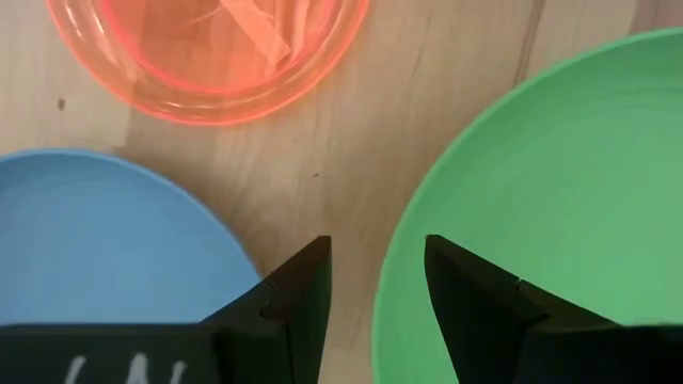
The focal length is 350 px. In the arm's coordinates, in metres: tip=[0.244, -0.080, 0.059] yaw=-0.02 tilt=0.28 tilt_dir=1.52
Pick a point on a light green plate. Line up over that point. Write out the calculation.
Light green plate: at (555, 203)
Going straight down, the gripper lands at: (363, 224)
Error right in the image ≈ 0.095 m
Error up in the image ≈ 0.010 m
Image right, in the arm's axes = (cos(yaw), sin(yaw)) = (cos(-0.02), sin(-0.02)) = (1.000, -0.020)
Image up, in the arm's axes = (-sin(yaw), cos(yaw)) = (0.020, 1.000)
Move = error right * image right + error up * image up = 0.095 * (1.000, -0.020) + 0.010 * (0.020, 1.000) = (0.095, 0.008) m
Target = tip + move = (0.244, -0.080) + (0.095, 0.008) = (0.339, -0.072) m
Distance to move = sqrt(0.095^2 + 0.008^2) = 0.095 m
Lined up before the move (within 0.02 m)? 0.095 >= 0.02, so no
